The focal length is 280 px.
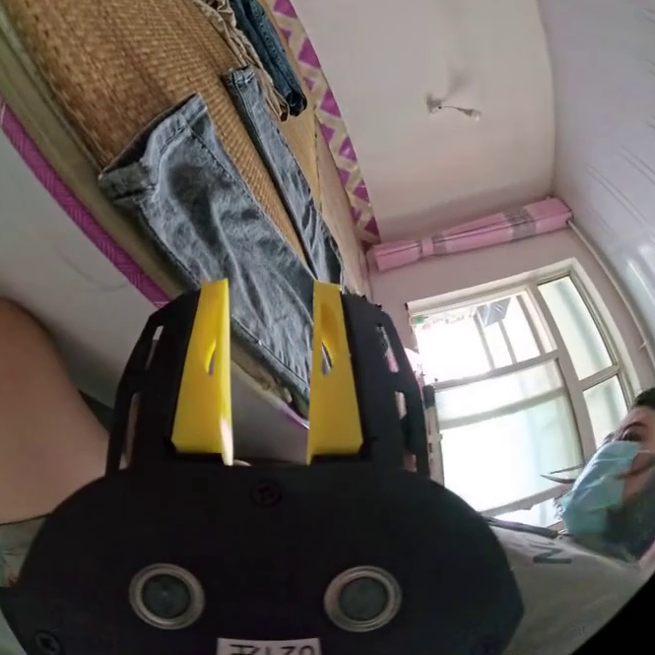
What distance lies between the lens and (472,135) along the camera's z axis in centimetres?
168.8

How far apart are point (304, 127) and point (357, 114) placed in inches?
43.99

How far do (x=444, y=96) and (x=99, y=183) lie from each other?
227.2 cm

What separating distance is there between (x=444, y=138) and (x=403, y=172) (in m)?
0.44

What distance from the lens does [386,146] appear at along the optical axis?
179.4 cm

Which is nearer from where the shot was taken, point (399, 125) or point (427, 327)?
point (399, 125)

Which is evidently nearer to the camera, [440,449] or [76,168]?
[76,168]

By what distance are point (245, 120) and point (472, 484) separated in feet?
6.79

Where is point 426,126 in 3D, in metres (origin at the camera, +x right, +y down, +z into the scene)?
(0.811, -1.421, 1.656)

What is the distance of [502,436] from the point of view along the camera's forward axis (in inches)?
63.79

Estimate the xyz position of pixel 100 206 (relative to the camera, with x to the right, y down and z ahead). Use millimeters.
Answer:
(-118, -60, 103)

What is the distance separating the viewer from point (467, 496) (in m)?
1.51

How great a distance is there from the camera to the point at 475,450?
163.7 centimetres

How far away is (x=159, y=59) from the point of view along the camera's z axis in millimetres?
137

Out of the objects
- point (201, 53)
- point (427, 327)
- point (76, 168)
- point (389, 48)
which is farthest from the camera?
point (427, 327)

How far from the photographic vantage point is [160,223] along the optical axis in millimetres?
136

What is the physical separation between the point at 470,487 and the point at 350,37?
2909 mm

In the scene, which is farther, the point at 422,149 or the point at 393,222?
the point at 393,222

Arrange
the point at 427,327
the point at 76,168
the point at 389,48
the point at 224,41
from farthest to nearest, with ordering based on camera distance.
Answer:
the point at 427,327
the point at 389,48
the point at 224,41
the point at 76,168

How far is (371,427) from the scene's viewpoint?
2.87 inches

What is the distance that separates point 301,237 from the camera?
1.484ft

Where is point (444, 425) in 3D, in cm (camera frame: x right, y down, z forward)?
(79.8, 66.6, 177.9)

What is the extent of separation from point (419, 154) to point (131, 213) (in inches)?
90.52
